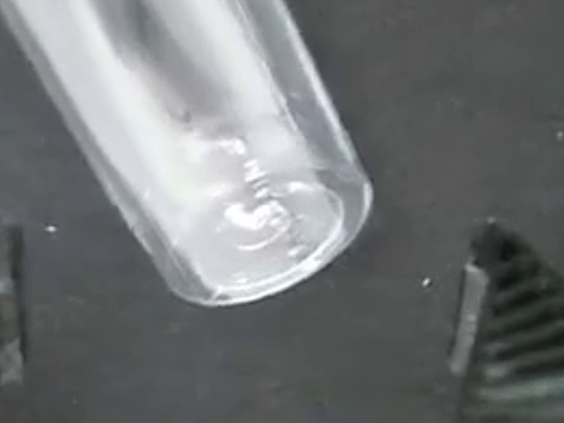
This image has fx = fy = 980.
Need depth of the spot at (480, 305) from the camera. approx. 115 mm
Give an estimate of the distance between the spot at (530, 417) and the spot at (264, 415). approx. 147 mm
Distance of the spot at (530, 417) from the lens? approx. 99 mm
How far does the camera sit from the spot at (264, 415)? approx. 240 mm
